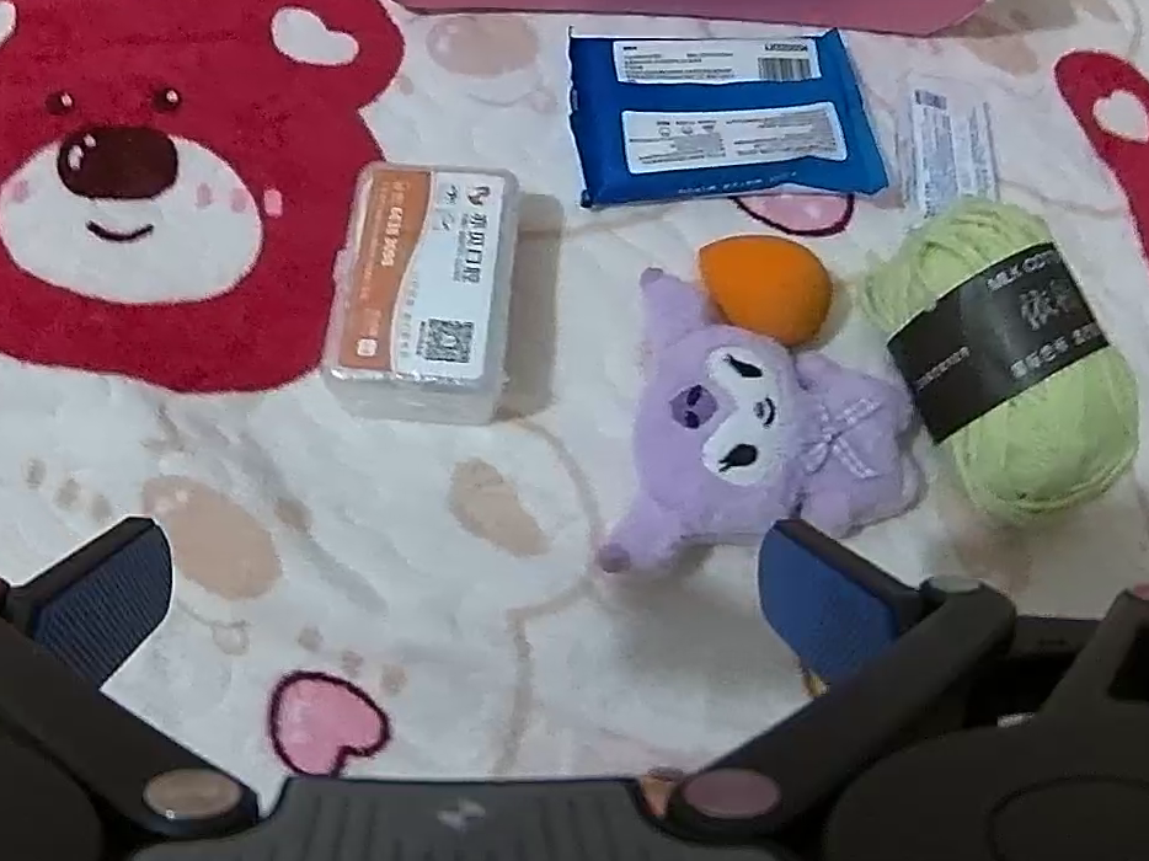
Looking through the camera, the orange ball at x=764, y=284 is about 32cm away.
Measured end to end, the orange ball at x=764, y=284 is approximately 5cm.
